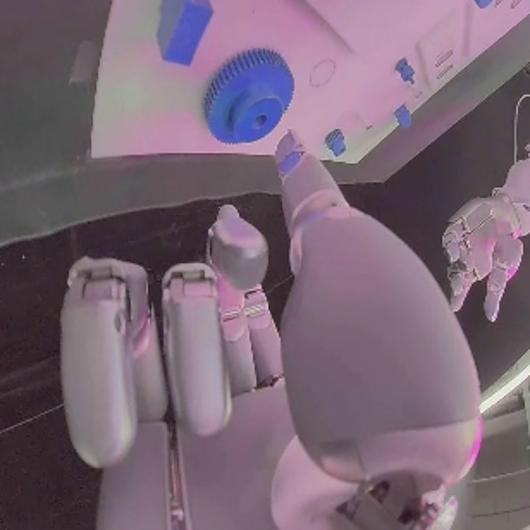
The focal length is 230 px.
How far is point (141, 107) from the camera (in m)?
0.104
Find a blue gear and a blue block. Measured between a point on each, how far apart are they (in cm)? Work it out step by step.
Blue gear: pixel (252, 93), depth ≈ 12.3 cm
Blue block: pixel (184, 7), depth ≈ 5.6 cm
Offset in the image plane ≈ 1.4 cm
Depth offset = 12.3 - 5.6 = 6.7 cm
Total distance = √(offset in the image plane² + depth offset²) = √(1.4² + 6.7²) = 6.8 cm
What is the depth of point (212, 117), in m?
0.127
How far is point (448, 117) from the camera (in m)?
0.487
